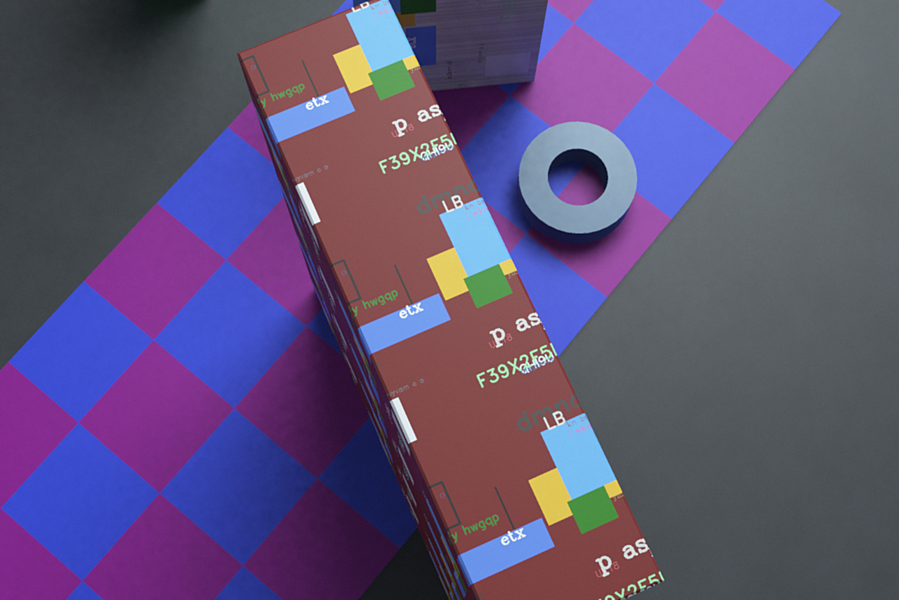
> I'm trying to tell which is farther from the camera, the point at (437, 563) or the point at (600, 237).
The point at (600, 237)
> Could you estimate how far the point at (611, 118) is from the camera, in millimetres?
741 mm
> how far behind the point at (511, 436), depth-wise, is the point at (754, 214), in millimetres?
325 mm
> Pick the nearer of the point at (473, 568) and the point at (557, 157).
The point at (473, 568)
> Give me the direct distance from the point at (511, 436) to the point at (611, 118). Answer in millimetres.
372 mm
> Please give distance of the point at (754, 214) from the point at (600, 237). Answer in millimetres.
85 mm
